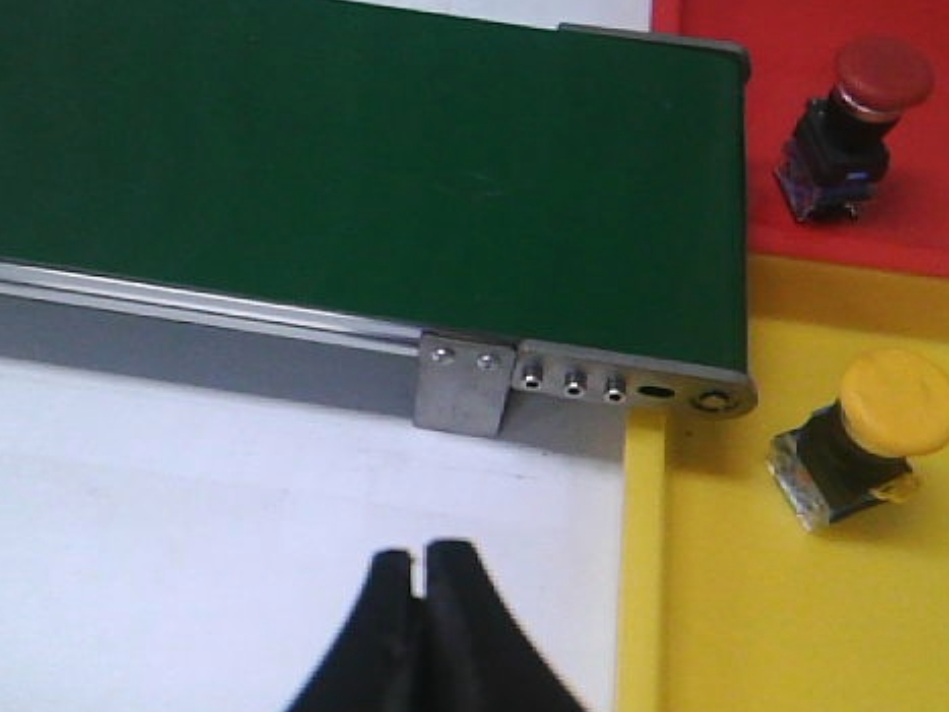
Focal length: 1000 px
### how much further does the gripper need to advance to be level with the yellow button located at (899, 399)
Close to 8.0 in.

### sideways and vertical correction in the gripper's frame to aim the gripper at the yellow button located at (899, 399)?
You'd move 6.0 in right and 2.3 in down.

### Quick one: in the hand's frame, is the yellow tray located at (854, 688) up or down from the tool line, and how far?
It's 6.3 in down.

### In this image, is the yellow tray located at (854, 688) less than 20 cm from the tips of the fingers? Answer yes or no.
no

